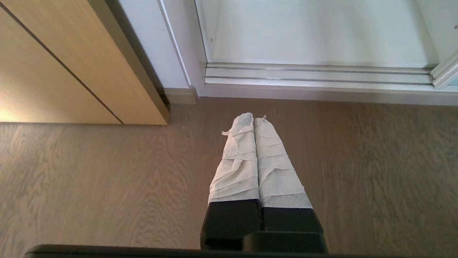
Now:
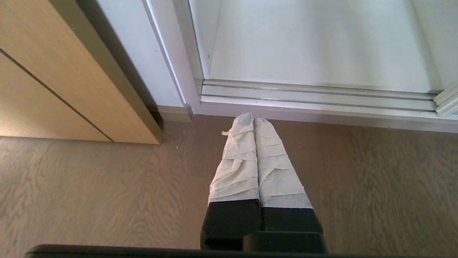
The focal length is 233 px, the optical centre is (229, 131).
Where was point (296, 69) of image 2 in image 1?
[296, 50]
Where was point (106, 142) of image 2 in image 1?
[116, 124]
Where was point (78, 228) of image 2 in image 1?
[94, 203]
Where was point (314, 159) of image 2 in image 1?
[315, 134]
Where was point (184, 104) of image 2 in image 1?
[189, 85]
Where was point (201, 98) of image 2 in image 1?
[206, 80]
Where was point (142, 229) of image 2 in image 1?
[153, 202]
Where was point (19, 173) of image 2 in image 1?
[37, 156]
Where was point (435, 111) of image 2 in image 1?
[432, 84]
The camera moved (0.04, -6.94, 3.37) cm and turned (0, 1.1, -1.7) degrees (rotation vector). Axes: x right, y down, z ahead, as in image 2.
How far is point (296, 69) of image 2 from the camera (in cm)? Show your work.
Match in image 1: (296, 50)
Lens distortion: small
Without the rotation = (296, 50) rotated by (0, -1.1, 1.7) degrees = (294, 52)
Shift in y = 52 - 69 = -17 px
Pixels from centre = 52 - 131 = -79 px
Depth = (focal length * move down - pixels from centre * move ahead) / shift = (233 * (-6.94) - (-79) * 3.37) / (-17) = (-1617.02 - (-266.23)) / (-17) = -1350.79 / (-17) = 79.5 cm
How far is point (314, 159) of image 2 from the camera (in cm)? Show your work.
Match in image 1: (315, 134)
Lens distortion: small
Without the rotation = (315, 134) rotated by (0, -1.1, 1.7) degrees = (310, 136)
Shift in y = 136 - 159 = -23 px
Pixels from centre = 136 - 131 = 5 px
Depth = (focal length * move down - pixels from centre * move ahead) / shift = (233 * (-6.94) - 5 * 3.37) / (-23) = (-1617.02 - 16.85) / (-23) = -1633.87 / (-23) = 71.0 cm
